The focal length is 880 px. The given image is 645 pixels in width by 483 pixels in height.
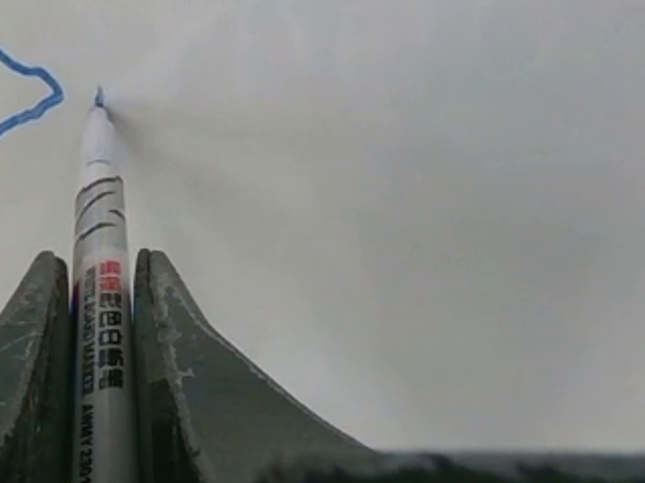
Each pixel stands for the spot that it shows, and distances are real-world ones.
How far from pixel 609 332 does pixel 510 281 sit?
0.99 inches

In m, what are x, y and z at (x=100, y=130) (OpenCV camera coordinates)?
(-0.049, -0.024, 0.189)

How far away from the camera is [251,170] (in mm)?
207

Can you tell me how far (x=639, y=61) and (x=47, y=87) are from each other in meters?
0.13

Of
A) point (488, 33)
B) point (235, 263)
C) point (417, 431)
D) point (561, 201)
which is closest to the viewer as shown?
point (488, 33)

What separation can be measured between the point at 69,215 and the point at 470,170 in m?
0.10

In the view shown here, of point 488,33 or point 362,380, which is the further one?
point 362,380

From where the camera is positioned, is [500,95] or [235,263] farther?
[235,263]

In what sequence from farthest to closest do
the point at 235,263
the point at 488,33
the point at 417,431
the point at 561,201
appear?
the point at 417,431 → the point at 235,263 → the point at 561,201 → the point at 488,33

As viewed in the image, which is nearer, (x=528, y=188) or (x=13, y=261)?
(x=528, y=188)

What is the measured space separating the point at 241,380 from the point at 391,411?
0.16 metres

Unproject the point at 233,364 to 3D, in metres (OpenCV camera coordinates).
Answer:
(-0.010, 0.013, 0.096)

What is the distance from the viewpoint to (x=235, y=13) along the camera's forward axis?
0.18 m

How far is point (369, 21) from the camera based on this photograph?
182mm

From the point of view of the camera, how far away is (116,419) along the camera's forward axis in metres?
0.10

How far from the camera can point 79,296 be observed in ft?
0.39

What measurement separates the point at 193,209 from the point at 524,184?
0.08 metres

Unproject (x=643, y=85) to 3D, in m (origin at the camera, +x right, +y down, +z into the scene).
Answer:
(0.061, -0.031, 0.184)

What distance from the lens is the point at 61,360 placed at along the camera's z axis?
91 mm

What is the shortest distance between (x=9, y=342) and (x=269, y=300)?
13.7 centimetres

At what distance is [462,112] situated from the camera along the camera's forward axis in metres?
0.19

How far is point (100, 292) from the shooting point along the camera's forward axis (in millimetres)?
120

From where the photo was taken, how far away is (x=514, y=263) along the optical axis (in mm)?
212
